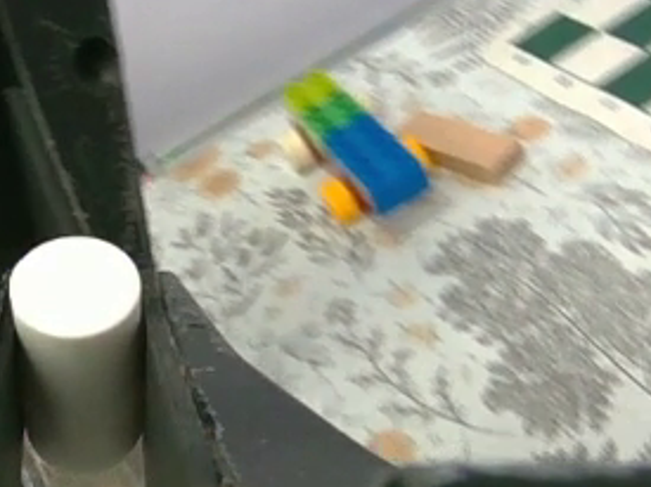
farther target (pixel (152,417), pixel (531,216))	Pixel (531,216)
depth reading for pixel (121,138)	164mm
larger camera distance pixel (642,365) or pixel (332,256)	Pixel (332,256)
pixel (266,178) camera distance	674mm
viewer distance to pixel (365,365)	545mm
